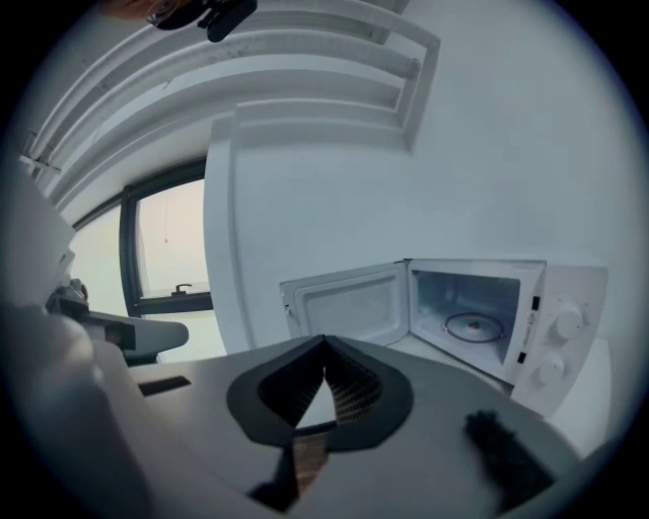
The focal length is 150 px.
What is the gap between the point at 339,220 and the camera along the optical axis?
627 mm

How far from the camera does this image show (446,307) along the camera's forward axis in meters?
0.45

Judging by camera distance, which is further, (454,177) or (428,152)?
(428,152)

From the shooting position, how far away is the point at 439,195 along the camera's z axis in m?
0.60

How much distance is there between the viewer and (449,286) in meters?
0.47

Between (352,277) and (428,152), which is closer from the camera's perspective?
(352,277)

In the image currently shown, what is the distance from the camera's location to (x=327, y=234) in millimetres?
616

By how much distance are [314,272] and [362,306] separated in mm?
264

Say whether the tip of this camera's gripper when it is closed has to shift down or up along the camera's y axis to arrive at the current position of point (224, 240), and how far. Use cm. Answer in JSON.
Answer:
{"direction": "up", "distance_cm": 11.9}

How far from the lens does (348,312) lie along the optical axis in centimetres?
38.6

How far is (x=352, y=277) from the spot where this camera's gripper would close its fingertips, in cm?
27.8

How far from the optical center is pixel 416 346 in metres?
0.38

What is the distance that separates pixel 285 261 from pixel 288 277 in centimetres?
6.5

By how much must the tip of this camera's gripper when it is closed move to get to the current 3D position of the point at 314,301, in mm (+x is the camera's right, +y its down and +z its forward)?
(-19, 52, 257)

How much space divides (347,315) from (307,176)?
22.15 inches

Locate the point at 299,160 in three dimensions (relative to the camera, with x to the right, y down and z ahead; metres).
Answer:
(-0.114, -0.431, 0.602)

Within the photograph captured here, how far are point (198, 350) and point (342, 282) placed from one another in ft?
3.64

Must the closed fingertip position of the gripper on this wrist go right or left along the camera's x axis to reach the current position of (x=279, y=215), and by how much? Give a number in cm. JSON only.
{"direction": "left", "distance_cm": 17.7}

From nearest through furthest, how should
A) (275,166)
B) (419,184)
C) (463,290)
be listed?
(463,290)
(275,166)
(419,184)

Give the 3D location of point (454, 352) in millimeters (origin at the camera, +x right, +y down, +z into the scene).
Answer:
(308, 224, 266)

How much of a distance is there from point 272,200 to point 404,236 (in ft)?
2.03

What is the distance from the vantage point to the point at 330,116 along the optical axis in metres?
0.64

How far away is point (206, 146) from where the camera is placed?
2.074 feet

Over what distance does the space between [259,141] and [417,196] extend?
831 millimetres

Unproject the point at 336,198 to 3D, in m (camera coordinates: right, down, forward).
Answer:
(0.045, -0.258, 0.627)

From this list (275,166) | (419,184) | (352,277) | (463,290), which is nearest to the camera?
(352,277)
